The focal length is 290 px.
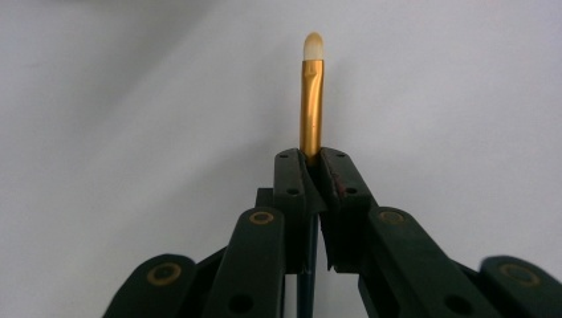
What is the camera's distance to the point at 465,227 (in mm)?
131

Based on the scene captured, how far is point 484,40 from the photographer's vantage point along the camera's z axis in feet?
0.399

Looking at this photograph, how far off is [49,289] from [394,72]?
0.178m

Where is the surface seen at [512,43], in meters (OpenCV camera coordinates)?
(0.099, -0.050, 0.122)

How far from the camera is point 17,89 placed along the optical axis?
0.117 metres

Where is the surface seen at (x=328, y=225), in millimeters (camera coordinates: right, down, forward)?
(14, 20, 85)

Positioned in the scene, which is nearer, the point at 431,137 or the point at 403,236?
the point at 403,236

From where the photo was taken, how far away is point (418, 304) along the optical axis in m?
0.049

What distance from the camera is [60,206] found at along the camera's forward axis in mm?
122

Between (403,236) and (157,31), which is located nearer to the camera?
(403,236)

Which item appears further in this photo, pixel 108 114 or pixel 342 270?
pixel 108 114

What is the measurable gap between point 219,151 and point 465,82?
11.0 centimetres

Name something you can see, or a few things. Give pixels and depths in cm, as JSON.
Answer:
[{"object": "thin brush", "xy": [312, 100], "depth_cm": 9.3}]

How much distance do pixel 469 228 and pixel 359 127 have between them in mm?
70

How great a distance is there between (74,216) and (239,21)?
0.108 m

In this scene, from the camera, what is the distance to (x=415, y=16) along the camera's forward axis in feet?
0.392

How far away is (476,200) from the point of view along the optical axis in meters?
0.130

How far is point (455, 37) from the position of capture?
0.121 metres
